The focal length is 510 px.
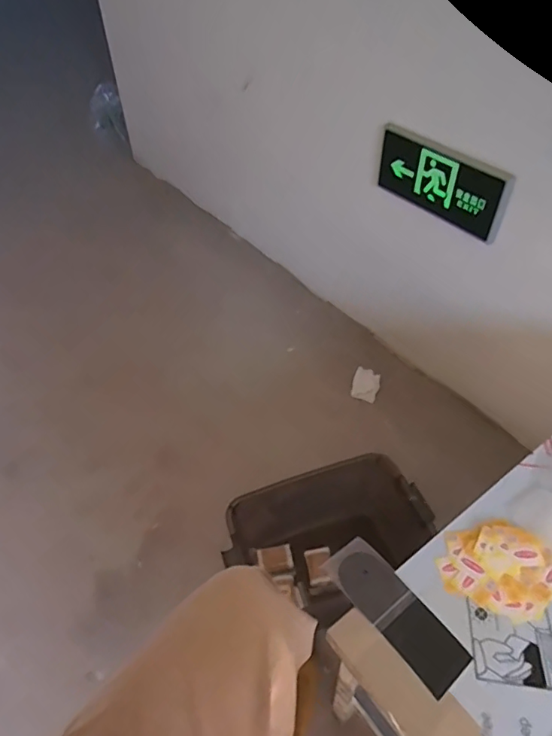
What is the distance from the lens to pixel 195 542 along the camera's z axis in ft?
4.09

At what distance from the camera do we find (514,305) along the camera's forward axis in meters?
1.34

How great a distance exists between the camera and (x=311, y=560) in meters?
1.08

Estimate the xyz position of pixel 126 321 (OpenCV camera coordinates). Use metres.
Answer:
(-0.466, -0.145, 1.595)

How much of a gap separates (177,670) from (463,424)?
1037mm

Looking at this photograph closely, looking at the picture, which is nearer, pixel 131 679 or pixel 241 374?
pixel 131 679

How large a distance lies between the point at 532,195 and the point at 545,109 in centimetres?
19.4

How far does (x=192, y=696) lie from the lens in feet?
1.57

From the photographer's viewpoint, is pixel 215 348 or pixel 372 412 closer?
pixel 372 412

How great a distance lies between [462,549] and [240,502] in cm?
46.9

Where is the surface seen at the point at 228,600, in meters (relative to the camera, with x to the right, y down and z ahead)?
(-0.051, 0.253, 0.556)

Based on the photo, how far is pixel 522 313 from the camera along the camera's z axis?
4.345 feet

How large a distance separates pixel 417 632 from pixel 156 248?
1439 mm

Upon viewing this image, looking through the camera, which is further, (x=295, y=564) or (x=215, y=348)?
(x=215, y=348)

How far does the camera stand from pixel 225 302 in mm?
1803

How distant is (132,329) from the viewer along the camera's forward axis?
161.5 centimetres

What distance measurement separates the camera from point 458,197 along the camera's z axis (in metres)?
1.16

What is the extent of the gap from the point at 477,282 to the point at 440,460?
1.660ft

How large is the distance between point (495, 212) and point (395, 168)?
11.67 inches

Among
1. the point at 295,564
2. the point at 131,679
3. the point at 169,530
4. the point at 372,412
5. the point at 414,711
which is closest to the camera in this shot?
the point at 131,679

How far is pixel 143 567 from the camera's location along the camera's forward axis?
1.21 m

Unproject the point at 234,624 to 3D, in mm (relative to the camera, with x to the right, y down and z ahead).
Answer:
(-44, 270, 538)

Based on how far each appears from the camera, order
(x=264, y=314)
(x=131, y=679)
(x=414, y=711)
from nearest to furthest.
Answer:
(x=131, y=679) < (x=414, y=711) < (x=264, y=314)
